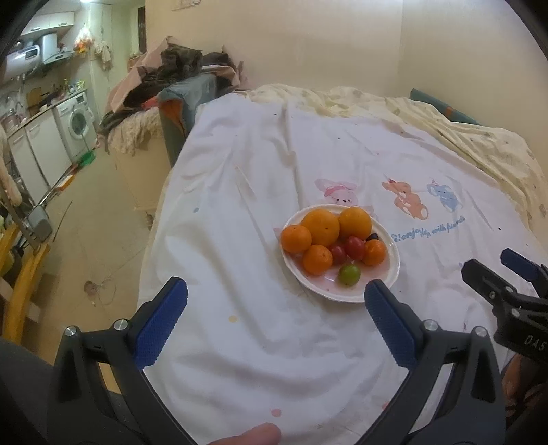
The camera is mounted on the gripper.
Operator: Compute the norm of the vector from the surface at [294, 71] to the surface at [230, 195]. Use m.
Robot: Somewhere around 1.427 m.
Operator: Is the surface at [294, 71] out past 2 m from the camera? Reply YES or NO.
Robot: NO
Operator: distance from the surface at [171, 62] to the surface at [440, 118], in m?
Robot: Roughly 1.348 m in a straight line.
